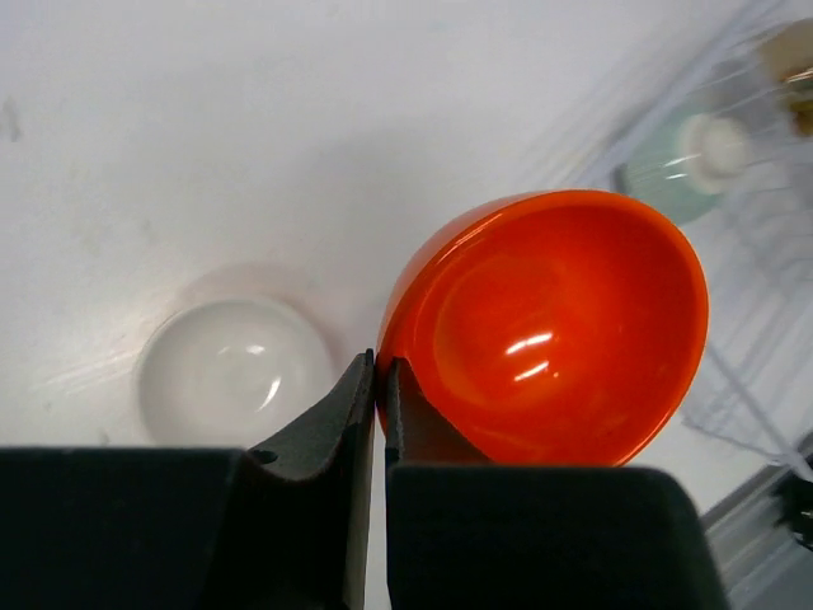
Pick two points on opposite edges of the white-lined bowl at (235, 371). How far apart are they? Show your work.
True size ≈ 11.5 cm
Edges: (136, 372), (334, 372)
Size in the image = 334 - 136 = 198 px
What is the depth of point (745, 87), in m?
0.542
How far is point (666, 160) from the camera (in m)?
0.416
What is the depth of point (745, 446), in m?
0.509
